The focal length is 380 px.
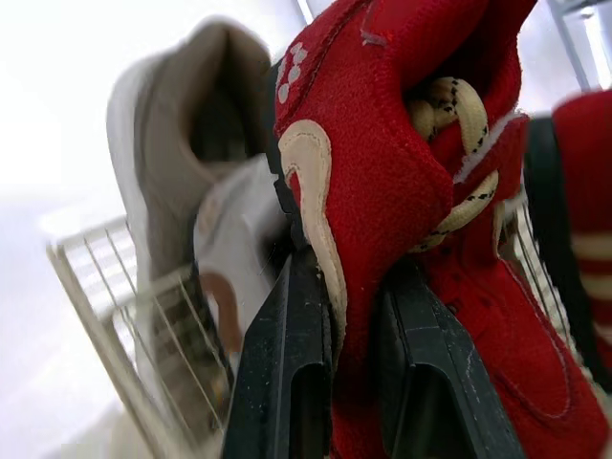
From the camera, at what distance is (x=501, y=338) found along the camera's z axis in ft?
0.305

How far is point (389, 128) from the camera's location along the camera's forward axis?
64mm

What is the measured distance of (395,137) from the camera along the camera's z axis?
0.064m

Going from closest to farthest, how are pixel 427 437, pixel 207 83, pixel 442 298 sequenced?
pixel 427 437 → pixel 442 298 → pixel 207 83

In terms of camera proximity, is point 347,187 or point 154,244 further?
point 154,244

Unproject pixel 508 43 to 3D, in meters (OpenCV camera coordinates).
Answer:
(0.038, -0.035, 0.071)

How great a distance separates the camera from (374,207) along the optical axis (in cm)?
6.7

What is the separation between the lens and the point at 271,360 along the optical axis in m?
0.061

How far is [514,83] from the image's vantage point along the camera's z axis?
0.246 feet

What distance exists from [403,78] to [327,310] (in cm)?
4.4

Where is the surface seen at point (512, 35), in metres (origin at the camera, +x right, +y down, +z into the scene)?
(0.039, -0.036, 0.071)

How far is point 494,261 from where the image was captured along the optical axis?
98 mm

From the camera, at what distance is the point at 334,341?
2.87 inches

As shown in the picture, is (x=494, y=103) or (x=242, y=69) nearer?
(x=494, y=103)

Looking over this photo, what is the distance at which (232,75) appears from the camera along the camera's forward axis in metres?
0.192

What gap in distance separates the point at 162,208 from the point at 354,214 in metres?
0.145

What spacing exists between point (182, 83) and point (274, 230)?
11.2 cm

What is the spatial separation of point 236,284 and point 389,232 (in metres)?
0.071

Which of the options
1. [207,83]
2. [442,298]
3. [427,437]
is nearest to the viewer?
[427,437]

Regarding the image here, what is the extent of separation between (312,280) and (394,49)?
0.145 ft

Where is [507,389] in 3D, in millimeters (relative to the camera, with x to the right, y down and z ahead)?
(47, 39, 89)

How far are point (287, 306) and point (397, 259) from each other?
0.023 m
